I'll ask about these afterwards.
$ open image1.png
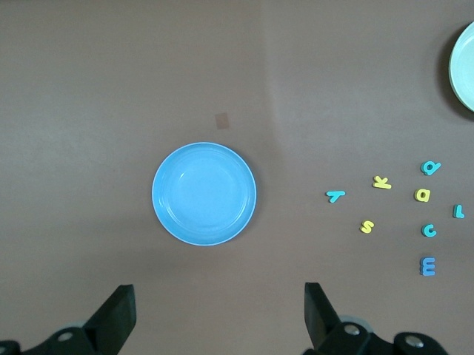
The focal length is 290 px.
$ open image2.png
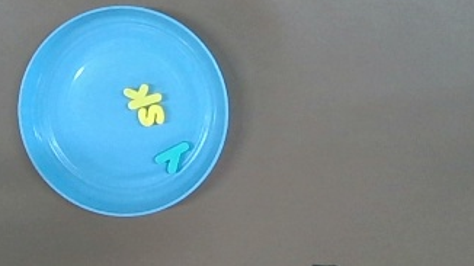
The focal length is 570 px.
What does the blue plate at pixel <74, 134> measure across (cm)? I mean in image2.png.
roughly 19.9cm
